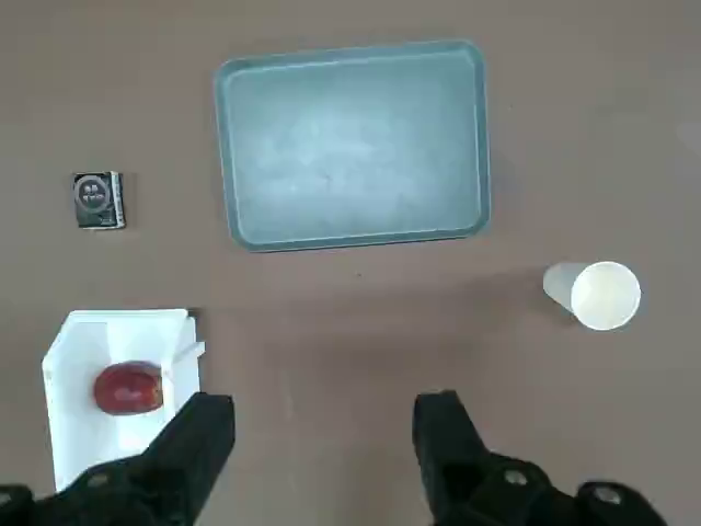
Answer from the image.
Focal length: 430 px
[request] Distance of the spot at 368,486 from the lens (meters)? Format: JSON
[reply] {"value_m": 0.619}
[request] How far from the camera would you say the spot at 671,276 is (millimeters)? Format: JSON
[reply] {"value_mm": 574}
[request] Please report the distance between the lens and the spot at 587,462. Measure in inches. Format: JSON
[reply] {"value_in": 24.0}
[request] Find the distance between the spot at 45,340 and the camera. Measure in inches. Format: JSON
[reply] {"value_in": 23.7}
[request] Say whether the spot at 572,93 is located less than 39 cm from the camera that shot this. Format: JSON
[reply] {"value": false}
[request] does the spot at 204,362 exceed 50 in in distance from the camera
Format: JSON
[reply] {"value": false}
